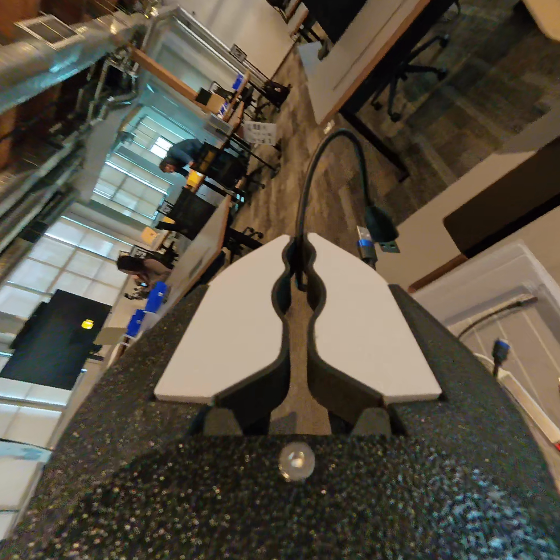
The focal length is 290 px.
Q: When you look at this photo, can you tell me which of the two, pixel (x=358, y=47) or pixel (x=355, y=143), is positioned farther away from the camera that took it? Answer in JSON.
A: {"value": "pixel (x=358, y=47)"}
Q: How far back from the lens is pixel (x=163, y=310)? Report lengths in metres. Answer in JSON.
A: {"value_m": 2.92}
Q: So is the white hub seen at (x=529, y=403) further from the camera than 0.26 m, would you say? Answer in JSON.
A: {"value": true}
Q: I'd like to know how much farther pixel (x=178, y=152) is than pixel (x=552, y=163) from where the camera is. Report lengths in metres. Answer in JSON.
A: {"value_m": 3.74}
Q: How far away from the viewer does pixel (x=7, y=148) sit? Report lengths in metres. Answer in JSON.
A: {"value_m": 4.47}
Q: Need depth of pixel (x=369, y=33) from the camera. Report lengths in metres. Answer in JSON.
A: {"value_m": 1.41}
